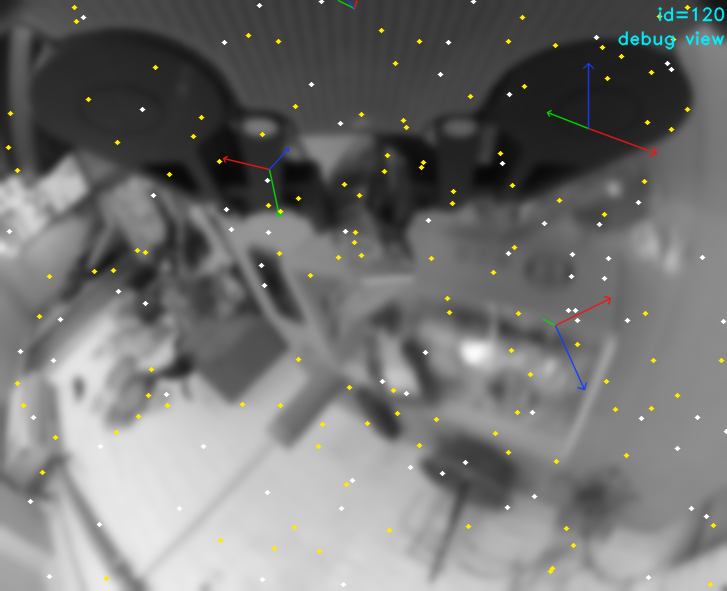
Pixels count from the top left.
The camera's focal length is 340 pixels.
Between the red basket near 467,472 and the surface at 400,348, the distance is 274 millimeters.
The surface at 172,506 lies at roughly 684 millimeters from the camera.
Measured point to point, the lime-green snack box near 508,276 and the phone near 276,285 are 433 millimeters apart.
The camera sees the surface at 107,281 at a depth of 2354 millimeters.
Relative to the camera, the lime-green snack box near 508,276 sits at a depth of 205 millimeters.
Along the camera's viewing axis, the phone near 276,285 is 567 millimeters out.
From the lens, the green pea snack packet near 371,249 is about 128 millimeters away.
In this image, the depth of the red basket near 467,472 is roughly 440 millimeters.
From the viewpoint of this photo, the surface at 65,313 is 2162 millimeters away.
